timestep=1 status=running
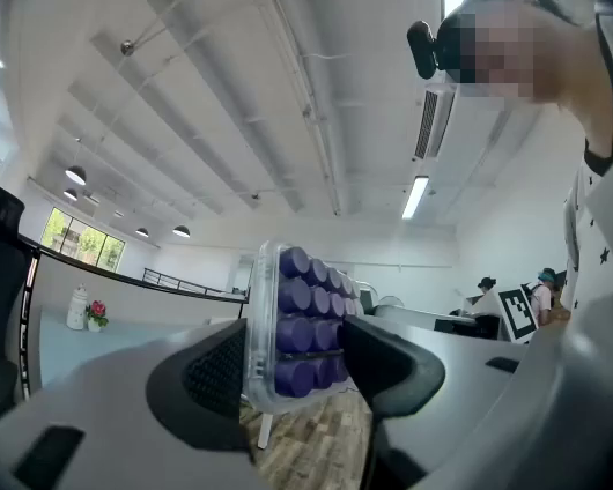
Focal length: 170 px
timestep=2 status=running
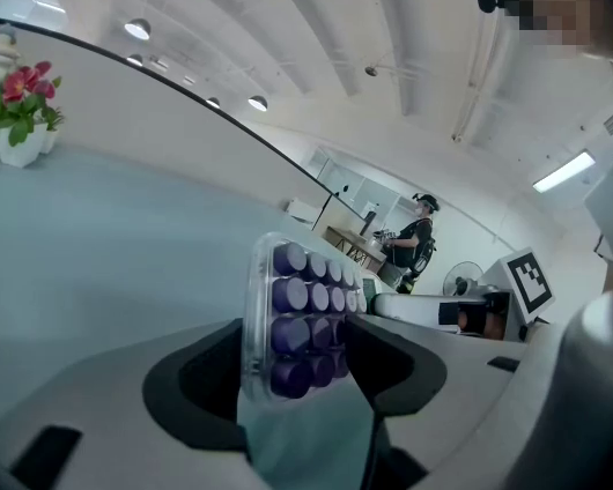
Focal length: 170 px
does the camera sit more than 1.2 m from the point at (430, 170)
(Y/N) Y
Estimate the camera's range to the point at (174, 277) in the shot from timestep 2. Approximately 0.17 m
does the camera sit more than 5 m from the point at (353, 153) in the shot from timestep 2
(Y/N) N
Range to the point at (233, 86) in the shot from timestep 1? Approximately 1.74 m
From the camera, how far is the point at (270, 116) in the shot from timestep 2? Approximately 4.59 m
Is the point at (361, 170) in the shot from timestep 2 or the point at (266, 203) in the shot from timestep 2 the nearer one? The point at (266, 203) in the shot from timestep 2
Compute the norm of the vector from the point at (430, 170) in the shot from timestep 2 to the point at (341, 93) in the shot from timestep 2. Approximately 2.80 m
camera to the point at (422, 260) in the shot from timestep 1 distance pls Approximately 3.60 m
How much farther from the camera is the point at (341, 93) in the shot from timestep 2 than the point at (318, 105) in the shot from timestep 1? 1.57 m
